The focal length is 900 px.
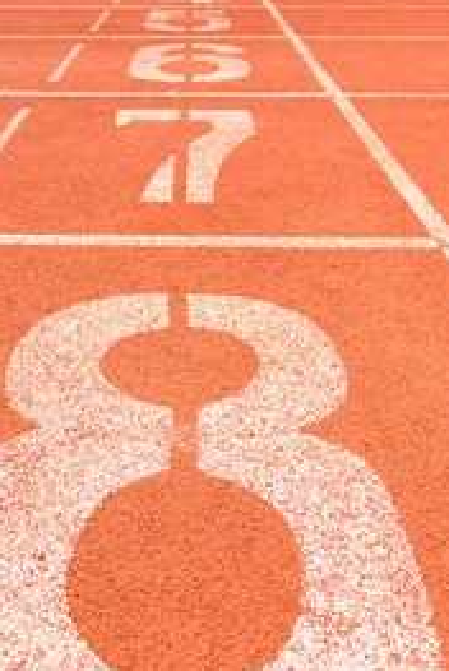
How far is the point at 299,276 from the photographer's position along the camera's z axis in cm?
511

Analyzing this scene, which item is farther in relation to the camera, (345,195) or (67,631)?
(345,195)

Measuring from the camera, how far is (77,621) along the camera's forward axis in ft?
9.04

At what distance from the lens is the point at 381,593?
2910 millimetres

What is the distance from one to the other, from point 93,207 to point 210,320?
1.96 metres

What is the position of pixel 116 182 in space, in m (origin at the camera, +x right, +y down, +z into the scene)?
(-0.82, -1.15, 6.68)

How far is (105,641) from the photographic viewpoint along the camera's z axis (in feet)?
8.82

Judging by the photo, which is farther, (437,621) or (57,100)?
(57,100)

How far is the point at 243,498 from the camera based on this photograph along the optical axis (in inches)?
129

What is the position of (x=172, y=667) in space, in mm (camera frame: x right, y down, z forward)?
(-152, 943, 2609)

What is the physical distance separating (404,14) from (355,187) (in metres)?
10.2

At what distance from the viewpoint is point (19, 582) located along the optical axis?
2.89 metres

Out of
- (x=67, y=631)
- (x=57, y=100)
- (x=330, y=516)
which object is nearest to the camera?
(x=67, y=631)

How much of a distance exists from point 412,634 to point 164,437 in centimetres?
126

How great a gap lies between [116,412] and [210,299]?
1.21 meters

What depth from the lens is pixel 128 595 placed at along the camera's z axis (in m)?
2.85

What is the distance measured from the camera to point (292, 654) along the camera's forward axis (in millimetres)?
2664

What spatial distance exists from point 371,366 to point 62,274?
1903 mm

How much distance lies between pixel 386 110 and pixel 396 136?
1.02 m

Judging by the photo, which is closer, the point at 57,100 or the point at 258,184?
the point at 258,184

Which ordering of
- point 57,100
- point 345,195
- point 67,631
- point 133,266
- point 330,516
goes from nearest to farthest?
point 67,631, point 330,516, point 133,266, point 345,195, point 57,100

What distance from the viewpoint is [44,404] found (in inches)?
150

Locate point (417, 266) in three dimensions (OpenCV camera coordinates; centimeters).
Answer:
(112, -41, 532)
